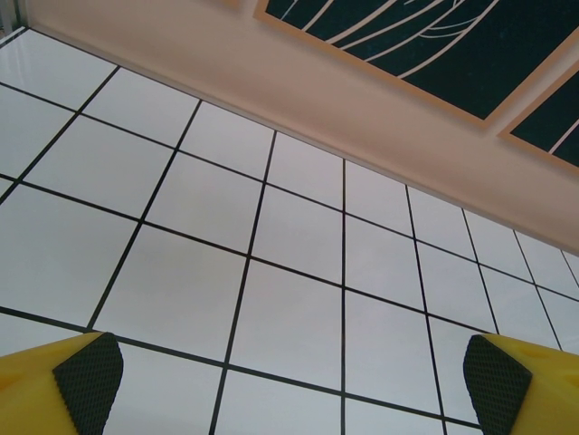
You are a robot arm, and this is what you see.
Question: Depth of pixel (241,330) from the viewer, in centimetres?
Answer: 28.8 cm.

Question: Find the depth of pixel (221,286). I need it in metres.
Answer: 0.304 m.

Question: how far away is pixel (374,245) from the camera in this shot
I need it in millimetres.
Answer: 409 mm.

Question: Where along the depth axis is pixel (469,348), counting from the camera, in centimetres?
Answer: 9.2 cm.

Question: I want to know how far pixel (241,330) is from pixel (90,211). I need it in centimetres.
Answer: 16.0 cm.

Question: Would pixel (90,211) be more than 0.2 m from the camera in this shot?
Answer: Yes.

